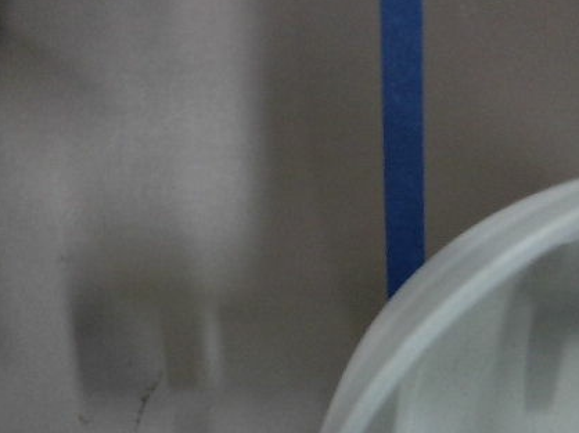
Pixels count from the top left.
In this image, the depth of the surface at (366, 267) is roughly 16.3 centimetres.
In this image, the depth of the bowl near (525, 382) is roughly 16.6 centimetres.
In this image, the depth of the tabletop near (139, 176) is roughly 15.7 centimetres.
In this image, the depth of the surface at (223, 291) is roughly 16.3 centimetres.
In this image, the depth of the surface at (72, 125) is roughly 15.4 centimetres.
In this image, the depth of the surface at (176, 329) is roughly 16.5 centimetres.
